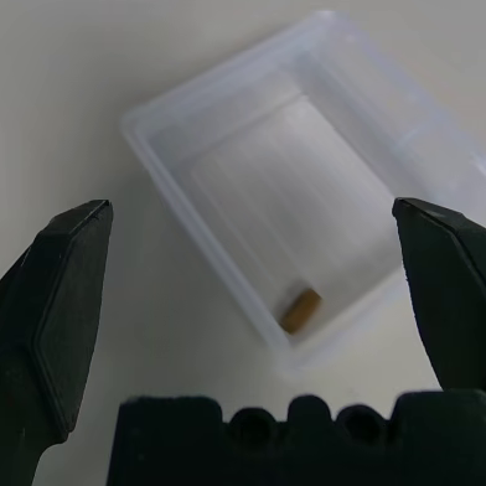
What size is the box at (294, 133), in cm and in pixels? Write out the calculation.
Physical size ≈ 12.7 cm
Opposite edges: (238, 55), (394, 273)
Apparent size = √((394 − 238)² + (273 − 55)²) = 268 px
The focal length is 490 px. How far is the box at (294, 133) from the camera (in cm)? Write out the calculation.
Distance = focal length × physical size ÷ apparent size = 490 × 12.7 ÷ 268 = 23.2 cm
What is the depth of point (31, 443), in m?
0.08
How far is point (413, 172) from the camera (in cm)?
21.6
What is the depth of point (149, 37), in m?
0.25
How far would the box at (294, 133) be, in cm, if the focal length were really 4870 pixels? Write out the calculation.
Distance = focal length × physical size ÷ apparent size = 4870 × 12.7 ÷ 268 = 230.8 cm
